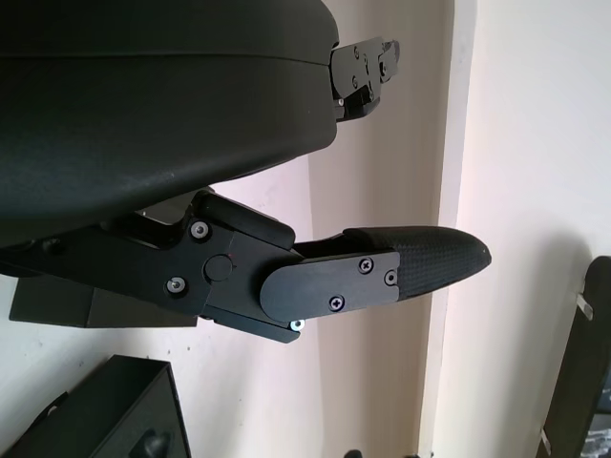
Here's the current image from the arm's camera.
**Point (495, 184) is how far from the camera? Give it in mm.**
Roughly 565 mm from the viewpoint.

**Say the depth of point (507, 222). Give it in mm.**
Around 583 mm.

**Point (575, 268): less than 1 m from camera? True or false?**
true

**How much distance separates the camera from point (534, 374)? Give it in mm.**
Estimated at 668 mm.

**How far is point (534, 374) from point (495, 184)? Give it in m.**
Estimated: 0.37 m.

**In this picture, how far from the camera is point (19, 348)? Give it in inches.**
That's 6 in.

